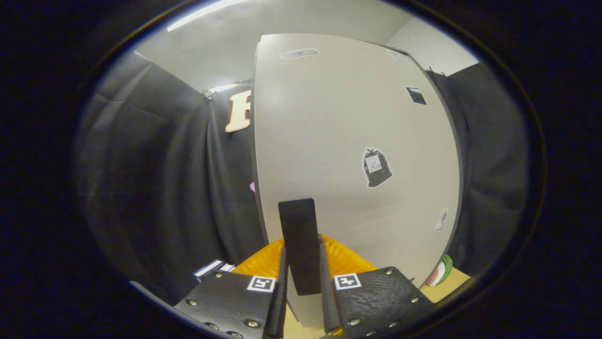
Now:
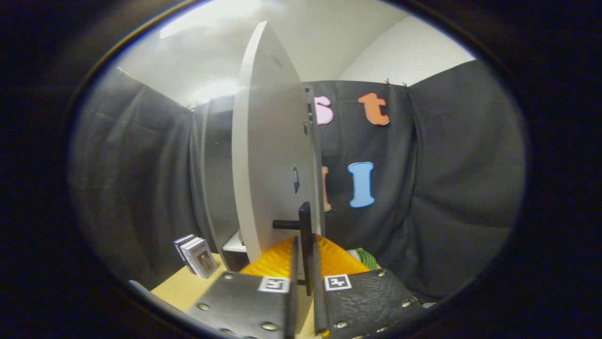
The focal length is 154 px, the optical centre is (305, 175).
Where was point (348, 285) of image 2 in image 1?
on the gripper
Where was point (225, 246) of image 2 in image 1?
hidden
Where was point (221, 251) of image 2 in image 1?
hidden
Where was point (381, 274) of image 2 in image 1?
on the gripper
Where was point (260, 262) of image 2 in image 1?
on the gripper
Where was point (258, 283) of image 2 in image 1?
on the gripper
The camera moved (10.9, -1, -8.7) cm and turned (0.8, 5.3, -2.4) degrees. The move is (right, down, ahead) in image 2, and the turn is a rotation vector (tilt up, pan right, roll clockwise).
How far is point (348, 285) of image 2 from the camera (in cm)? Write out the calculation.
Same point in image 1: it moves with the camera, so can't triangulate
Estimated depth ≈ 6.0 cm
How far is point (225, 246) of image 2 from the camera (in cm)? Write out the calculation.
Same point in image 1: hidden, so can't triangulate
Estimated depth ≈ 44.7 cm
